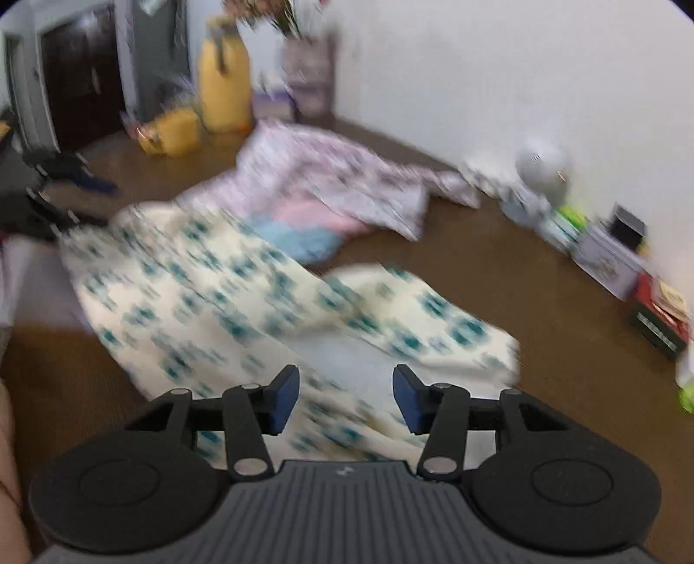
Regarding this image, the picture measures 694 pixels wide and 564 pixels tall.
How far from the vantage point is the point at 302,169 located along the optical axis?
16.05 inches

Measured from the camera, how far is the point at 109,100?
272.5 cm

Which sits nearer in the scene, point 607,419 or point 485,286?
point 607,419

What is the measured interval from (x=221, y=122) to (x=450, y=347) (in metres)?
0.787

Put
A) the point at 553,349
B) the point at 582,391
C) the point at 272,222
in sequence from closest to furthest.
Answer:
1. the point at 582,391
2. the point at 553,349
3. the point at 272,222

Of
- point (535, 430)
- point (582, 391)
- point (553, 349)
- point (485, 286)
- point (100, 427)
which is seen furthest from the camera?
point (485, 286)

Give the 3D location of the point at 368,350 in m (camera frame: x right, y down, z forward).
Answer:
(0.017, 0.046, 0.262)

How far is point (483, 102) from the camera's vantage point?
472 mm

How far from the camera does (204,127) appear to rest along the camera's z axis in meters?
0.693

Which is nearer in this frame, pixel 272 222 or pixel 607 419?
pixel 607 419

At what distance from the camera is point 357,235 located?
15.08 inches

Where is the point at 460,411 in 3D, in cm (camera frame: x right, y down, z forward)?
(3.1, 3.2, 8.0)

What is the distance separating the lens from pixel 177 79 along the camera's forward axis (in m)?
2.037

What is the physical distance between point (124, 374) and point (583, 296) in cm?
51.1

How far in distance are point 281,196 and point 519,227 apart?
0.344m

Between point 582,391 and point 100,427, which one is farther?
point 582,391

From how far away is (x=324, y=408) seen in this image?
0.223 metres

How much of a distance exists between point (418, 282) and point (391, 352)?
0.236 feet

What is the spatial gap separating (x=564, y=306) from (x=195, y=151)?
71.2 centimetres

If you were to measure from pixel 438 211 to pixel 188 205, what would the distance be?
341 mm

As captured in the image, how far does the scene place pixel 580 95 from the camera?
0.315 m

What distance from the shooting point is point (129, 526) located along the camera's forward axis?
3.3 centimetres

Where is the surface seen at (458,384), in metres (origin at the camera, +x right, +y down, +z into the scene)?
(0.077, 0.062, 0.210)
